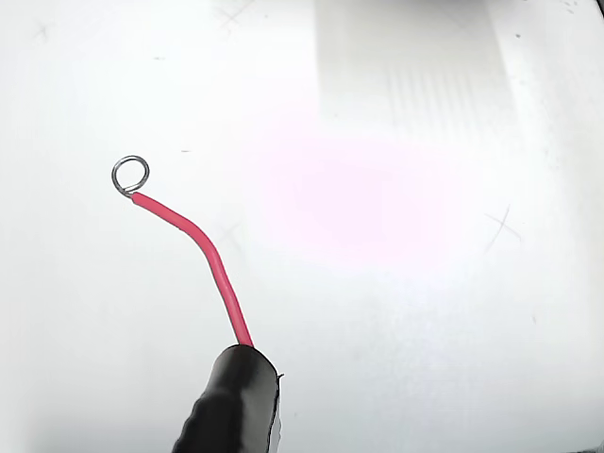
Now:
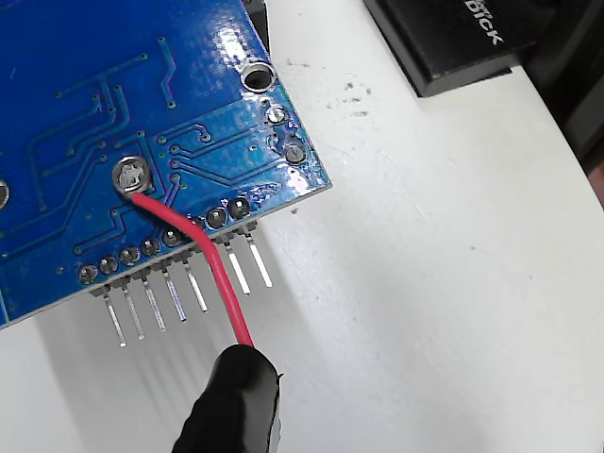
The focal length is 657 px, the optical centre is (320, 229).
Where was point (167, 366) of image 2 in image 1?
[410, 79]
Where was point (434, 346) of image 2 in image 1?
[586, 138]
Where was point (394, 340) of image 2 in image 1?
[562, 123]
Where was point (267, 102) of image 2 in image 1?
out of view
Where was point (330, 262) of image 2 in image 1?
[534, 68]
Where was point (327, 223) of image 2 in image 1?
[537, 50]
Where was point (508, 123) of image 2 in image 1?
out of view
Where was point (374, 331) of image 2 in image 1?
[551, 113]
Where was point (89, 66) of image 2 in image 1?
out of view
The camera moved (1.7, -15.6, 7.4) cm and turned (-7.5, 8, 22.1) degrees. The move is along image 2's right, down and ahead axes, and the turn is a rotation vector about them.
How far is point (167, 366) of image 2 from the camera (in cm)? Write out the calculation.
In image 1: (410, 79)
Lens distortion: too large to triangulate
Estimated depth ≈ 20.9 cm
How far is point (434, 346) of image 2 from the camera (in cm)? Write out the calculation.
In image 1: (586, 138)
Lens distortion: too large to triangulate
Estimated depth ≈ 21.1 cm
